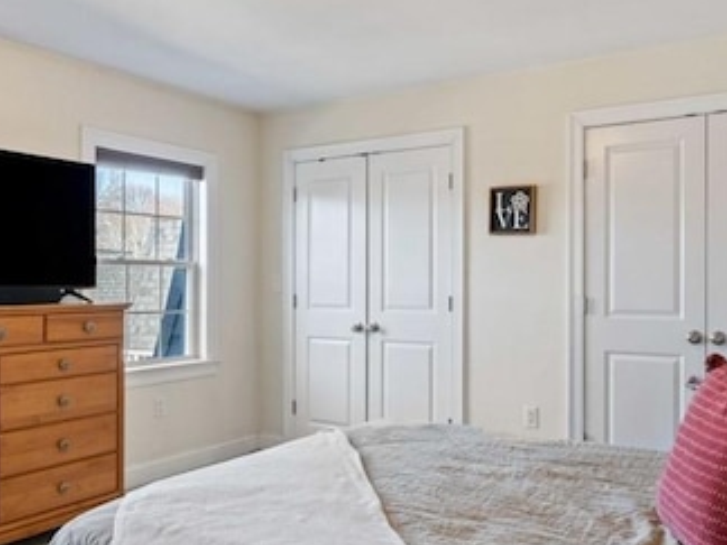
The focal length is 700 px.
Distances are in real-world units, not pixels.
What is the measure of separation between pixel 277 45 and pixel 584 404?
249 centimetres

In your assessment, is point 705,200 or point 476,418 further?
point 476,418

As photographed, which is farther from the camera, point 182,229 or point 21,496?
point 182,229

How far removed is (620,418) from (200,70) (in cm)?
302

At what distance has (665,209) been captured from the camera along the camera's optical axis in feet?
11.6

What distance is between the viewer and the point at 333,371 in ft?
15.6

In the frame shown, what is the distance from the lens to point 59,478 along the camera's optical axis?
3.28 meters

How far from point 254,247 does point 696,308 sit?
117 inches

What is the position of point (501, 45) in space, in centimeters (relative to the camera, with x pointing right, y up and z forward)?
(72, 116, 360)

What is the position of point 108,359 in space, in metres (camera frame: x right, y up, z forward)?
(-1.24, -0.43, 3.51)

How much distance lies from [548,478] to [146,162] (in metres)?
3.26

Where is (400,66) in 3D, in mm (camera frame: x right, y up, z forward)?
(216, 1156, 3955)

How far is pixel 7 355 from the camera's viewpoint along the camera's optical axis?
3085 millimetres

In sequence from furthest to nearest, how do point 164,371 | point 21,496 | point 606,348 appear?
point 164,371, point 606,348, point 21,496

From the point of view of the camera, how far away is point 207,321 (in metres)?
4.70

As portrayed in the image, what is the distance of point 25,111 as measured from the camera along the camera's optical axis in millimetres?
3713

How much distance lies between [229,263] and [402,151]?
1425 mm

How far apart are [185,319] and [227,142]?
4.05 ft

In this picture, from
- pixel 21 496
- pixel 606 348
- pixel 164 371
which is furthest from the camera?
pixel 164 371

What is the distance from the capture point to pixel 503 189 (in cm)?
404

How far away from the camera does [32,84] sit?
3.74 meters

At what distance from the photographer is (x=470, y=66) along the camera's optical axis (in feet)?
13.0
